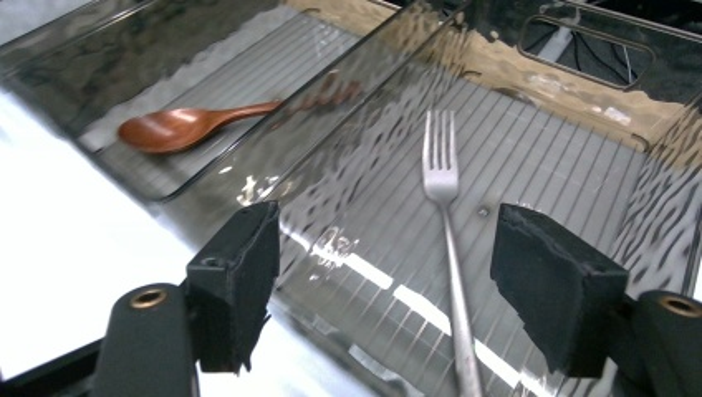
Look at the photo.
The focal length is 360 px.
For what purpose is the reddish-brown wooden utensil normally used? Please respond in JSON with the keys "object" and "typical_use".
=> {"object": "wooden spoon", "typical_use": "stirring, scooping or serving food"}
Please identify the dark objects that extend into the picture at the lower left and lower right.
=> The fingers of a gripper.
depth check: the spot at pixel <212, 162> vs the spot at pixel <376, 325>, which is farther
=> spot at pixel <376, 325>
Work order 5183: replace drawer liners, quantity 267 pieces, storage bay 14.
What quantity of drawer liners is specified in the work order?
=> 267 pieces.
What's the range from the camera to the fork at <444, 177> in centimetres? Round it. Number only.
=> 24
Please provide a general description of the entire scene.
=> The photograph shows transparent trays with ribbed bases, in which utensils have been placed. Two dark gripper fingers extend into the lower part of the view, and a bright white surface is visible on the left.
Which is closer to the camera if you compare the spot at pixel <214, 351> and the spot at pixel <427, 202>?
=> spot at pixel <214, 351>
